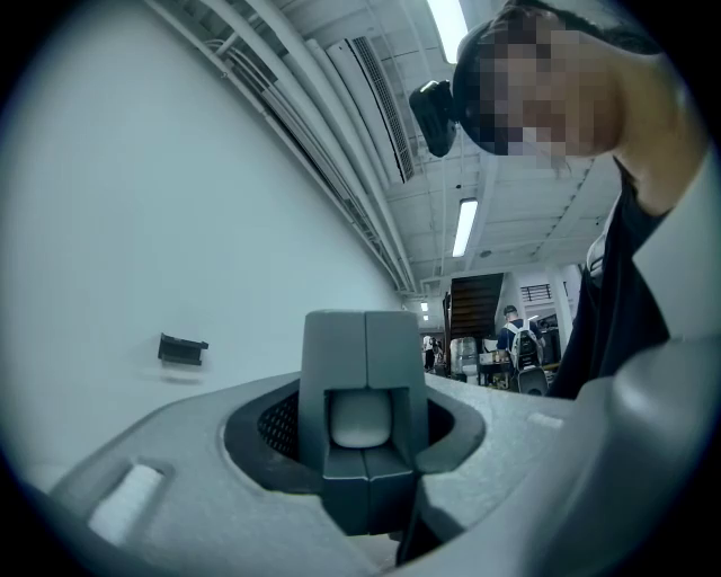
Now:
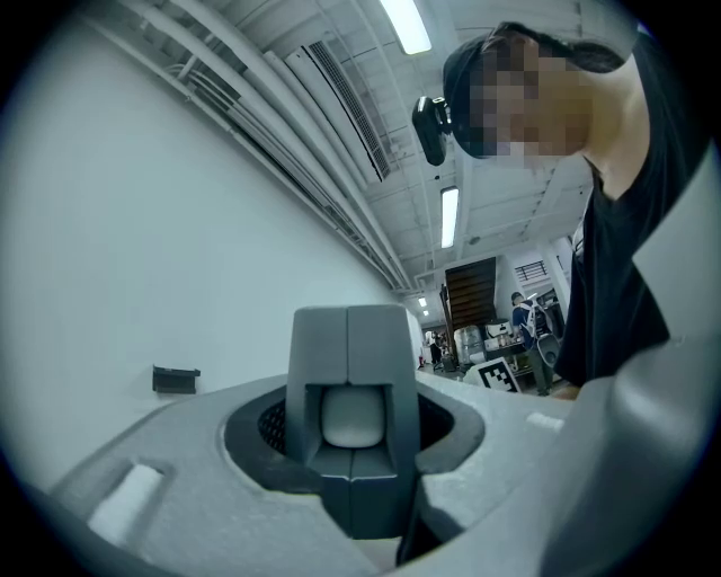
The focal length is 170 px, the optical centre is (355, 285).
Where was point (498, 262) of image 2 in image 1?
[505, 278]
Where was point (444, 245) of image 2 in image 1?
[455, 253]
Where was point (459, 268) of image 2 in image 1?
[465, 279]
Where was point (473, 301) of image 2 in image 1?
[474, 313]
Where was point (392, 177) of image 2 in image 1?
[415, 180]
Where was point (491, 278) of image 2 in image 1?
[496, 294]
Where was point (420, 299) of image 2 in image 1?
[423, 303]
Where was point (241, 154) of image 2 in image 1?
[270, 137]
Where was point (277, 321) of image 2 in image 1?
[286, 305]
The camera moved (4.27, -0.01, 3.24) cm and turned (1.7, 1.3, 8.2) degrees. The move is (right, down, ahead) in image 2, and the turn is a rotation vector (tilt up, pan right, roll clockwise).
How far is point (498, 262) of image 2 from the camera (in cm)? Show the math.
Match in image 1: (505, 278)
Lens distortion: too large to triangulate
Depth by eye ≈ 325.5 cm
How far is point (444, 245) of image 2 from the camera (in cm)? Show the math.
Match in image 1: (455, 253)
Lens distortion: too large to triangulate
Depth by eye ≈ 239.7 cm
